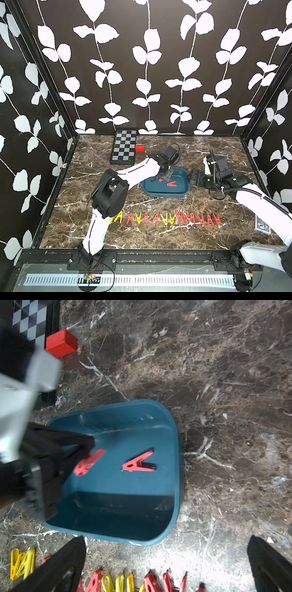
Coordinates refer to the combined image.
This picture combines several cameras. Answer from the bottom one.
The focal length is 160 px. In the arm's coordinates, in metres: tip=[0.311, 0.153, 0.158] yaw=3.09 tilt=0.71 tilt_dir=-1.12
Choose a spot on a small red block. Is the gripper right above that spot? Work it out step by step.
Small red block: pixel (61, 343)
Going straight down, the gripper lands at: (206, 503)
Gap right in the picture: about -0.278 m
Gap up in the picture: about 0.287 m
Picture right, in the arm's axes = (cos(yaw), sin(yaw)) = (cos(3.09), sin(3.09)) = (-0.999, 0.052)
Picture up, in the arm's axes = (-sin(yaw), cos(yaw)) = (-0.052, -0.999)
Move = gap right * picture right + gap up * picture up = -0.278 * (-0.999, 0.052) + 0.287 * (-0.052, -0.999) = (0.263, -0.301) m
New position = tip + move = (0.311, 0.153) + (0.263, -0.301) = (0.574, -0.148) m
Length of the move = sqrt(0.263^2 + (-0.301)^2) = 0.400 m
Lined up (within 0.02 m)? 0.400 >= 0.02, so no
